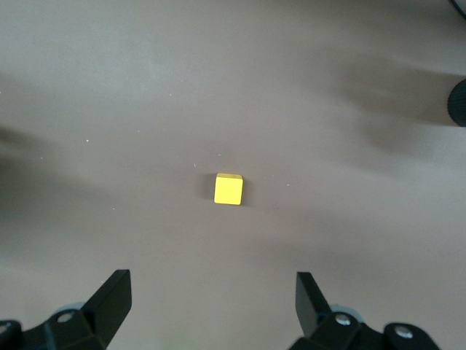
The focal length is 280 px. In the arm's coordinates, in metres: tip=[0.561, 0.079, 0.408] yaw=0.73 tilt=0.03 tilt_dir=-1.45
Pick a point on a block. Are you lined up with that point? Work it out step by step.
Block: at (228, 184)
Spot straight below the gripper: (230, 181)
Offset right in the image ~ -0.002 m
Offset up in the image ~ -0.005 m
Image right, in the arm's axes = (cos(yaw), sin(yaw)) = (cos(0.73), sin(0.73)) = (0.745, 0.667)
Image up, in the arm's axes = (-sin(yaw), cos(yaw)) = (-0.667, 0.745)
Move = offset right * image right + offset up * image up = -0.002 * (0.745, 0.667) + (-0.005) * (-0.667, 0.745) = (0.002, -0.005) m
Goal = tip + move = (0.561, 0.079) + (0.002, -0.005) = (0.563, 0.074) m
Length of the move = sqrt(0.002**2 + (-0.005)**2) = 0.005 m
Lined up (within 0.02 m)? 0.005 < 0.02, so yes
